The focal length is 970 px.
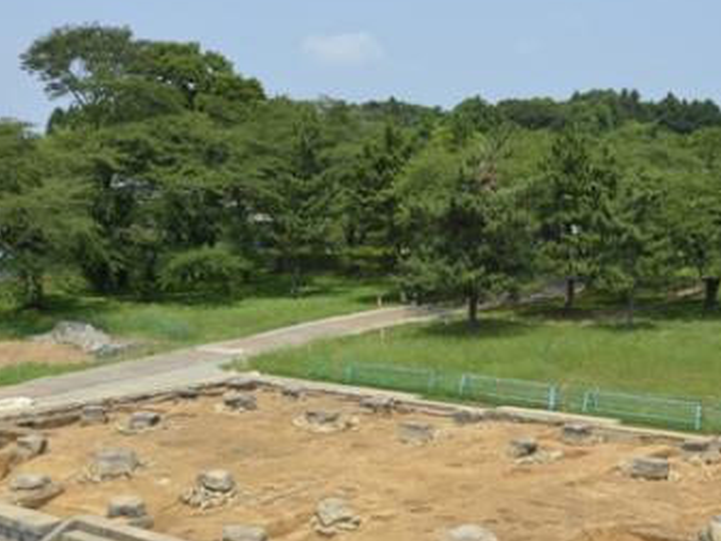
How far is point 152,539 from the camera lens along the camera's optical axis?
13.4 m

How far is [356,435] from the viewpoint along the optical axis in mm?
21306

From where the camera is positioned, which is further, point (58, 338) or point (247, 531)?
point (58, 338)

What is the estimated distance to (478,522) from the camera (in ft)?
48.0

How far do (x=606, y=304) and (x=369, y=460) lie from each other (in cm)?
2675

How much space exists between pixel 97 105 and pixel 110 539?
43831 mm

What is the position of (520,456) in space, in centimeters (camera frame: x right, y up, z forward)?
(314, -363, 1858)

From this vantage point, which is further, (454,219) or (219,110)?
(219,110)

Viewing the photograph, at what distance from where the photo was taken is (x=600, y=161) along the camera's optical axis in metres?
38.5

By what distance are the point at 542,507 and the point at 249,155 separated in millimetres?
37965

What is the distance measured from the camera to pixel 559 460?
1834cm

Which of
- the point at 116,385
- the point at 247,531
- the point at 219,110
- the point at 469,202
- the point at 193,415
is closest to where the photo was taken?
the point at 247,531

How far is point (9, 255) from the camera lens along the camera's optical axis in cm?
4106

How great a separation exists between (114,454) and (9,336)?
70.0 feet

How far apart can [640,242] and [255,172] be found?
2092cm

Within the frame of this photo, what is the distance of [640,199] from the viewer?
36553 mm

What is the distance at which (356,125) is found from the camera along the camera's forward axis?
6320 centimetres

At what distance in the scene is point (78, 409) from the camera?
23.8 metres

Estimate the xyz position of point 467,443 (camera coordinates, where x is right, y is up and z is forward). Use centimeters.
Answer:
(222, -359, 1982)

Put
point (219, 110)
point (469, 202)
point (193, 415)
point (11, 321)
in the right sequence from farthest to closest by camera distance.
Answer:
1. point (219, 110)
2. point (11, 321)
3. point (469, 202)
4. point (193, 415)

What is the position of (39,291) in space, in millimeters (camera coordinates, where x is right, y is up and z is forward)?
(-14104, -1021, 44354)

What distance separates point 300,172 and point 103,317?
1411 centimetres

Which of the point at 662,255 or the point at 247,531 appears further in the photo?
the point at 662,255
